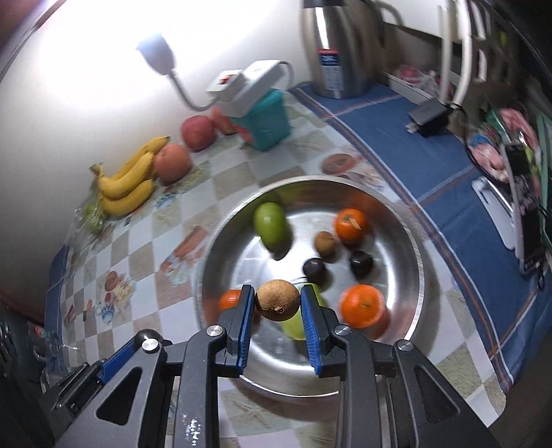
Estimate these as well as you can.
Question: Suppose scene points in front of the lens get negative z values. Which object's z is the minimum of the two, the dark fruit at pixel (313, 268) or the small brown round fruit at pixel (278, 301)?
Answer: the dark fruit

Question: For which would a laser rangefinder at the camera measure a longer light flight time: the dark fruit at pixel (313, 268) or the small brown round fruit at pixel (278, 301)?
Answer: the dark fruit

